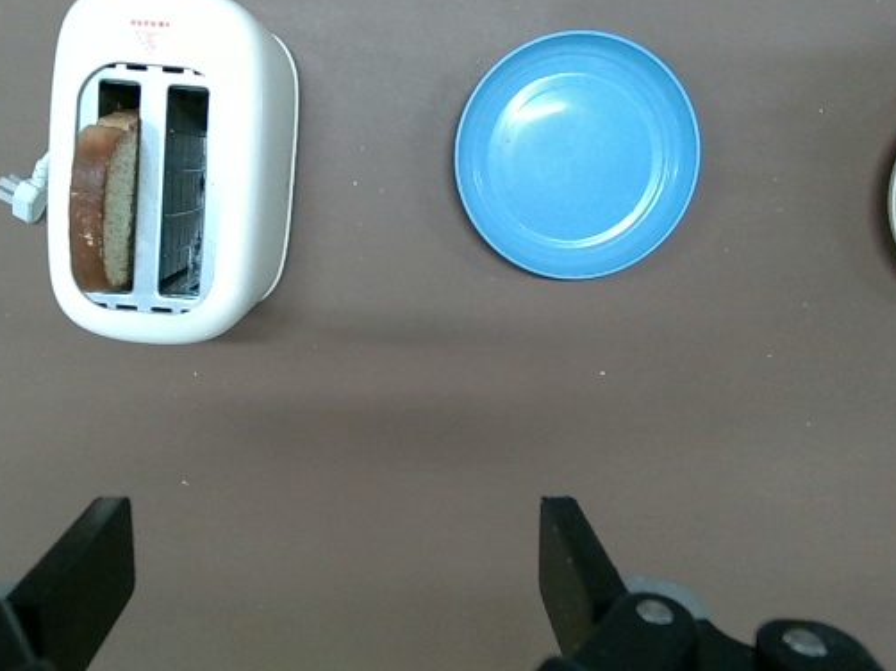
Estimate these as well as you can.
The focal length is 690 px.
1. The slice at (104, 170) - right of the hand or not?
no
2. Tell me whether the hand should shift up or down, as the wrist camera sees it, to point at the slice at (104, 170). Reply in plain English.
It's up.
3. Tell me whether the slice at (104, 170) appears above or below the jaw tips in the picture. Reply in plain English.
In the picture, the slice at (104, 170) is above the jaw tips.
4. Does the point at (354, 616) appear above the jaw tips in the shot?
No.
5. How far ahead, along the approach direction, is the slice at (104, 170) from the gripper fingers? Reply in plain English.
21.8 cm along the approach axis.
